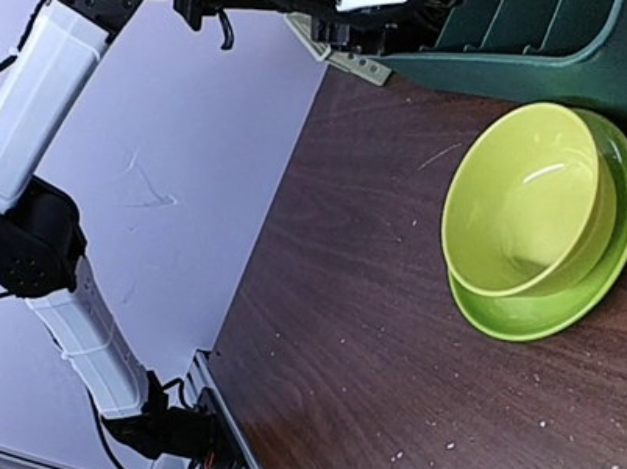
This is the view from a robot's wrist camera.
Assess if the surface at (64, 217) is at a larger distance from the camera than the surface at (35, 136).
yes
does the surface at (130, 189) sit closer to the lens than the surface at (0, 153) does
no
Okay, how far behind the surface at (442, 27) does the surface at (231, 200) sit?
17.0 in
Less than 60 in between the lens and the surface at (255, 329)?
yes
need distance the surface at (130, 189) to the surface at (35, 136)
16.3 in
